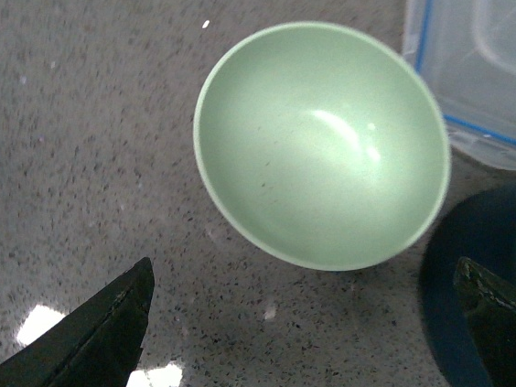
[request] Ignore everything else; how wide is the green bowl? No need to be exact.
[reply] The true width of the green bowl is 128 millimeters.
